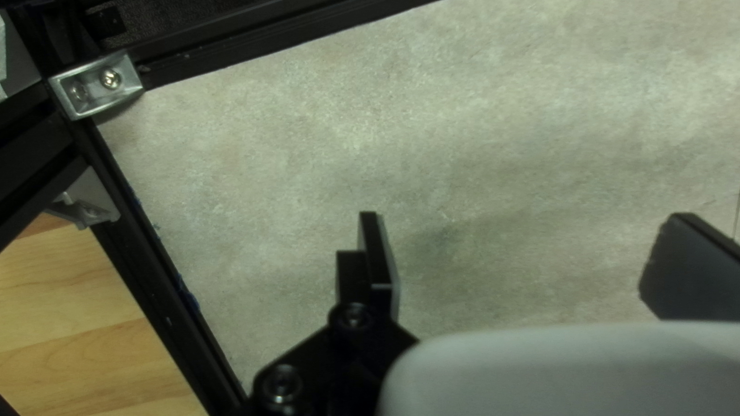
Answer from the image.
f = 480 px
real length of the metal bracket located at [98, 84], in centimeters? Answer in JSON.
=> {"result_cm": 3.5}
